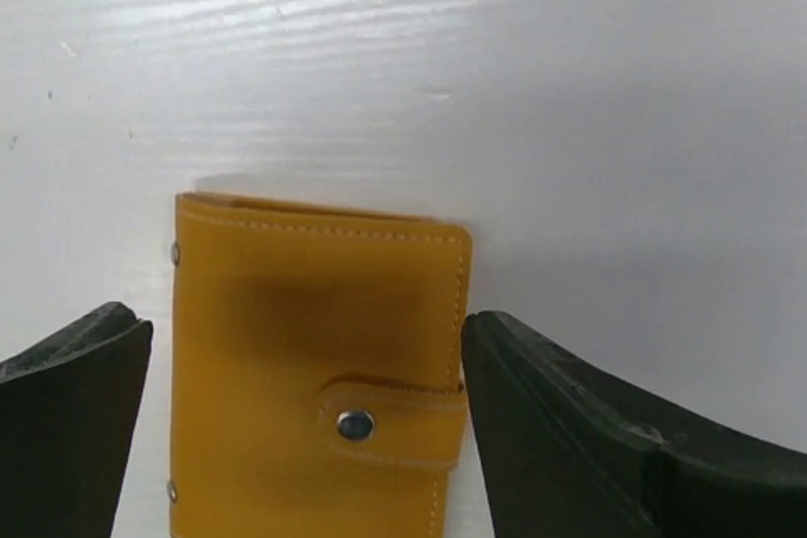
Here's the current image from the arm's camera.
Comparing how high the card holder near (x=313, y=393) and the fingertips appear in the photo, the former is lower.
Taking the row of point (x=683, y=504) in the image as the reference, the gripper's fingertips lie above it.
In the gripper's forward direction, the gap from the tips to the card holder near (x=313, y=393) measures 0.009 m.
